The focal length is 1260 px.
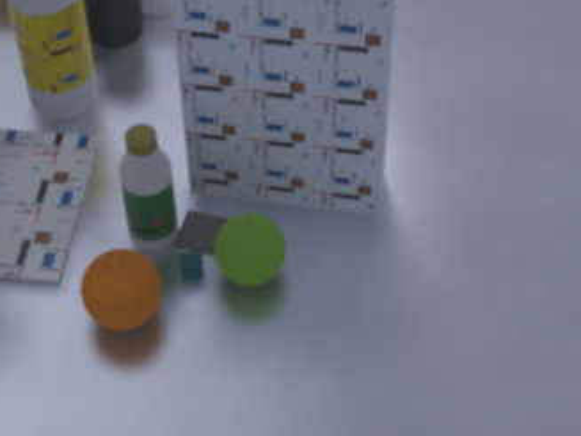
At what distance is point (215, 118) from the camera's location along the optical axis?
1.200 meters

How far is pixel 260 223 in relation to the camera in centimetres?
118.8

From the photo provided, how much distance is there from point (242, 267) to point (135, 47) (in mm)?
377

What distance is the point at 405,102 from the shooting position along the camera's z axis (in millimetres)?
1375

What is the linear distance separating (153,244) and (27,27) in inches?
10.10

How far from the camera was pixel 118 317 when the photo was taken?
1.146 metres

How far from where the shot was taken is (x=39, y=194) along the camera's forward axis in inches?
50.45

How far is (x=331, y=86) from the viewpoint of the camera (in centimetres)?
114.5

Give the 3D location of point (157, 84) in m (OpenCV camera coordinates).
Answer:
(-0.148, -0.148, 1.396)

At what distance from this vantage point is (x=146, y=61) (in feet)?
4.657

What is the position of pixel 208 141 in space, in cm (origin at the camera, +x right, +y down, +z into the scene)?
(-8.0, -7.5, 122.7)

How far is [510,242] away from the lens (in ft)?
4.107

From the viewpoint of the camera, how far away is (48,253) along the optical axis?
4.046 ft

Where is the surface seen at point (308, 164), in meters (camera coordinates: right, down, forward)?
(0.017, -0.052, 1.231)
